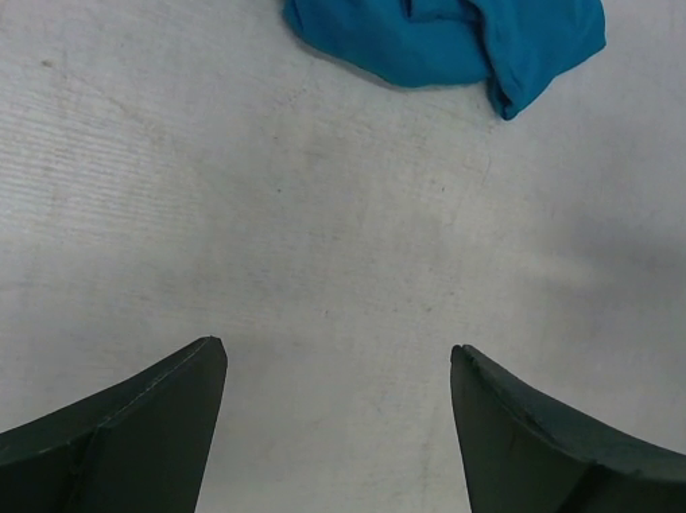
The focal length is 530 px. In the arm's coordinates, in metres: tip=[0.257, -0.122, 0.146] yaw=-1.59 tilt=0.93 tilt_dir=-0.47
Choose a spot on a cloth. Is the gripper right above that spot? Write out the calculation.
Cloth: pixel (510, 26)
Going straight down, the gripper lands at: (212, 308)
Gap right in the image ≈ 0.165 m
Gap up in the image ≈ 0.159 m
Image right, in the arm's axes = (cos(yaw), sin(yaw)) = (cos(-1.59), sin(-1.59)) = (-0.019, -1.000)
Image up, in the arm's axes = (-sin(yaw), cos(yaw)) = (1.000, -0.019)
Move = gap right × image right + gap up × image up = 0.165 × (-0.019, -1.000) + 0.159 × (1.000, -0.019) = (0.156, -0.168) m
Target = tip + move = (0.257, -0.122) + (0.156, -0.168) = (0.413, -0.290) m
Distance to move = √(0.156² + (-0.168)²) = 0.229 m
Lined up (within 0.02 m)? 0.229 ≥ 0.02, so no
